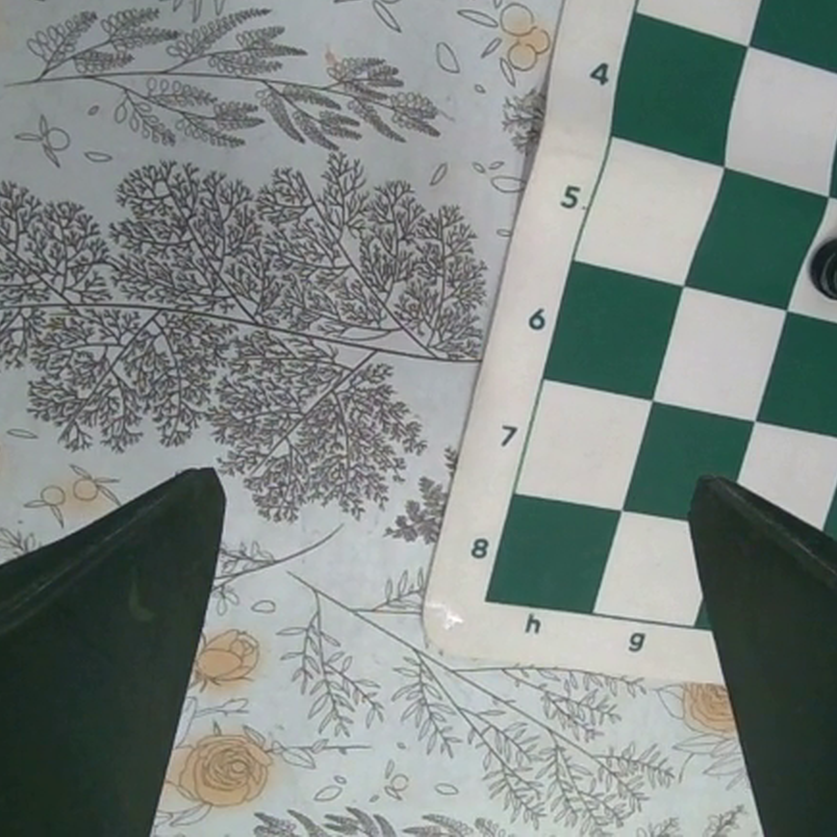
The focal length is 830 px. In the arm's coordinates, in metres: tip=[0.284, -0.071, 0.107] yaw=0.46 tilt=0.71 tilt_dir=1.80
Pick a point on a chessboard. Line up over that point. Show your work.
Chessboard: at (826, 68)
Spot straight below the gripper: (397, 386)
Gap right in the picture ≈ 0.131 m
Gap up in the picture ≈ 0.095 m
Picture right, in the arm's axes = (cos(yaw), sin(yaw)) = (cos(0.46), sin(0.46)) = (0.896, 0.444)
Picture up, in the arm's axes = (-sin(yaw), cos(yaw)) = (-0.444, 0.896)
Move = gap right × picture right + gap up × picture up = 0.131 × (0.896, 0.444) + 0.095 × (-0.444, 0.896) = (0.075, 0.143) m
Target = tip + move = (0.284, -0.071) + (0.075, 0.143) = (0.359, 0.072) m
Length of the move = √(0.075² + 0.143²) = 0.161 m
Already lined up (within 0.02 m)? 0.161 ≥ 0.02, so no
